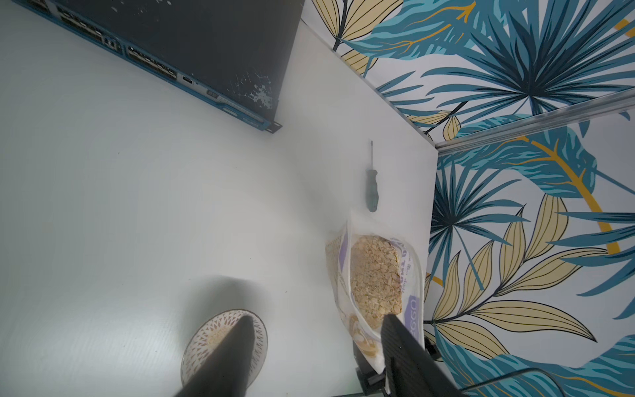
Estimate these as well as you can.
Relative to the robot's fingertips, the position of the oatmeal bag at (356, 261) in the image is higher.
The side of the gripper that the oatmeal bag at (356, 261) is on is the right.
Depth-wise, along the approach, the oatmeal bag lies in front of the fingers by 88 mm.
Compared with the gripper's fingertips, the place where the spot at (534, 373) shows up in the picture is lower.
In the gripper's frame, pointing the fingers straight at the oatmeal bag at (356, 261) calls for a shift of 34 mm right and 46 mm down.
